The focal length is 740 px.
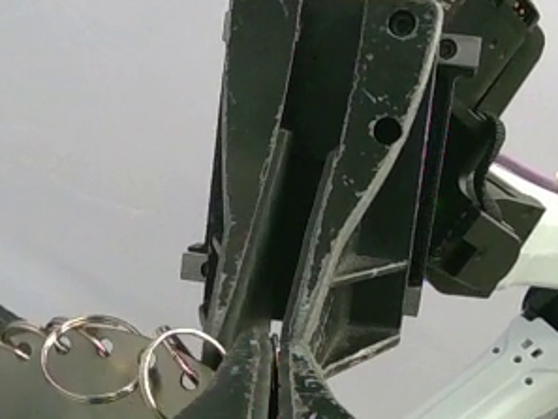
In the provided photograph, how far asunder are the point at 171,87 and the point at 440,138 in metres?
0.57

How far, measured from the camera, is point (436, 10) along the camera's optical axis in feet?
0.69

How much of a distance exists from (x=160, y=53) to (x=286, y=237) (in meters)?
0.60

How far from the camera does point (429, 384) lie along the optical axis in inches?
32.69

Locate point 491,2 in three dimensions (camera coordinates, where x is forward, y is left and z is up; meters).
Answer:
(0.291, -0.083, 0.080)

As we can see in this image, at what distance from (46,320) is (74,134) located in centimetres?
20.3

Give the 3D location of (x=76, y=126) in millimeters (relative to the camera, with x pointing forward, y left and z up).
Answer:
(779, 213, 86)

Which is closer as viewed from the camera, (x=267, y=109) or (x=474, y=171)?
(x=267, y=109)

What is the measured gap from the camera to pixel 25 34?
29.98 inches

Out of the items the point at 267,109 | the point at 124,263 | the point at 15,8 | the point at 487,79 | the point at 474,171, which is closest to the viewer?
the point at 267,109

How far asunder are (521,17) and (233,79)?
0.475ft

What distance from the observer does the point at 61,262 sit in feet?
2.65

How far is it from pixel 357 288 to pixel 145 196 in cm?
60.2

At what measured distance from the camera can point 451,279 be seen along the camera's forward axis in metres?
0.34

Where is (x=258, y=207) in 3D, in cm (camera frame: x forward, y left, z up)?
(18.7, 0.5, 0.0)

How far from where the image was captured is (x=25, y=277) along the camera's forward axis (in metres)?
0.81

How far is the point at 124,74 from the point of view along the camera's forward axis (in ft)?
2.52

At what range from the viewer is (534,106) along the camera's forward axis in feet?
2.54

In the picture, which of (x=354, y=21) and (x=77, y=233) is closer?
(x=354, y=21)

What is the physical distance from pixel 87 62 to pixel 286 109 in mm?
603

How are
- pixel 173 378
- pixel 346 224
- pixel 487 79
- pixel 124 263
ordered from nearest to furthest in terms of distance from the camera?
pixel 173 378 → pixel 346 224 → pixel 487 79 → pixel 124 263

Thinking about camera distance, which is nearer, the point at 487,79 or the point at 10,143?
the point at 487,79

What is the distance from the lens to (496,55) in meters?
0.30
